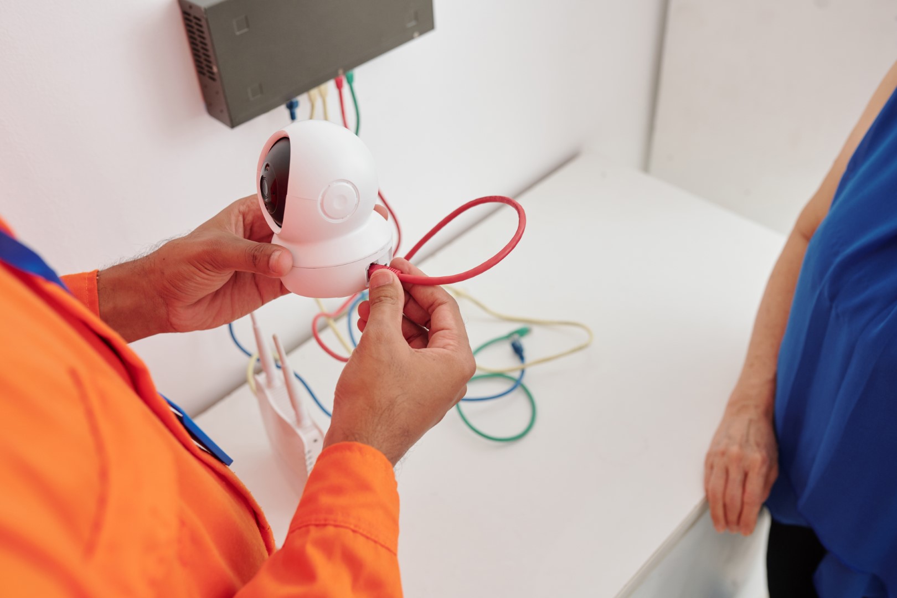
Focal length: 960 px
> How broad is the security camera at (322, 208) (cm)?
roughly 6.8 cm
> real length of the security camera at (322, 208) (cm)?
roughly 10.8 cm
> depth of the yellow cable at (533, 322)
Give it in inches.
roughly 35.1 in
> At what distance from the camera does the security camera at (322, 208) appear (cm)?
roughly 56.7 cm
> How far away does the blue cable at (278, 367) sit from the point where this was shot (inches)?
roughly 33.7 in
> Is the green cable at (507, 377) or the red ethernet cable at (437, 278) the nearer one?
the red ethernet cable
